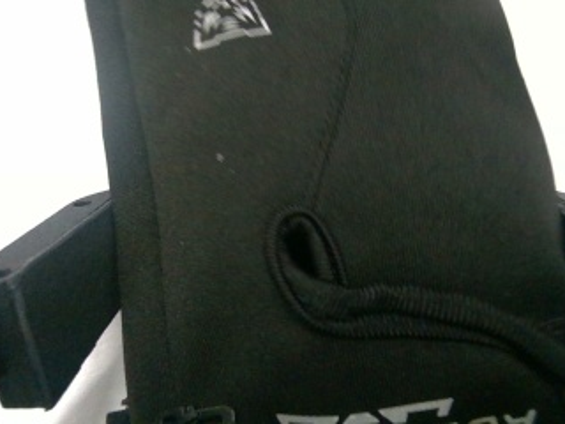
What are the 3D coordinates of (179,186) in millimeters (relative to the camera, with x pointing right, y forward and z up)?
(-23, 90, 6)

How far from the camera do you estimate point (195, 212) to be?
88 millimetres

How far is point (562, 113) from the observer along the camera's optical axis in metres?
0.10

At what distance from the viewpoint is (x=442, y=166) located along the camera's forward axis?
87mm

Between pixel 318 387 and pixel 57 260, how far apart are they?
5.4cm

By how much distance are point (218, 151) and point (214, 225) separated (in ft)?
0.06

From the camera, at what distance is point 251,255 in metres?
0.09

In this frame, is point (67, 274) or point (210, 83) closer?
point (67, 274)

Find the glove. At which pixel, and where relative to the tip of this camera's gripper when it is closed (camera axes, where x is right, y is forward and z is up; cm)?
(331, 177), offset (-0.6, -2.2, 1.0)

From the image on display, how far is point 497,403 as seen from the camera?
7.2 centimetres

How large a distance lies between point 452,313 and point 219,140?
0.06m

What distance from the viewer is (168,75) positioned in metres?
0.10

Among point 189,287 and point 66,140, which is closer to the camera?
point 189,287

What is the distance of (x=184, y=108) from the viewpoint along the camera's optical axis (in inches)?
3.71

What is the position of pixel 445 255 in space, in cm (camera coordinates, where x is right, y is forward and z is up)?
(3.6, 8.1, -0.9)

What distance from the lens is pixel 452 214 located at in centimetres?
8.3
